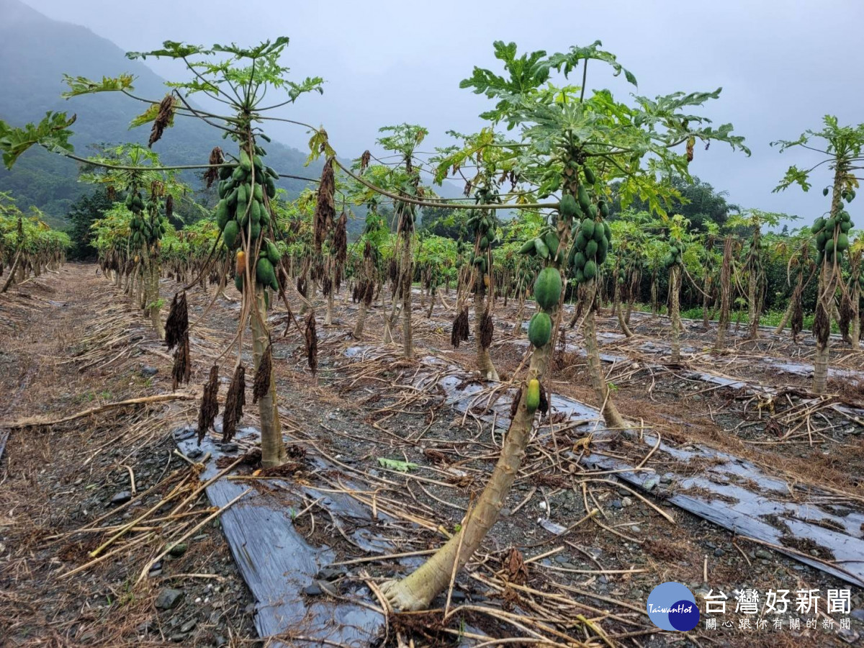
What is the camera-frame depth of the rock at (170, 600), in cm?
275.2
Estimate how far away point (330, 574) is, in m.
2.787
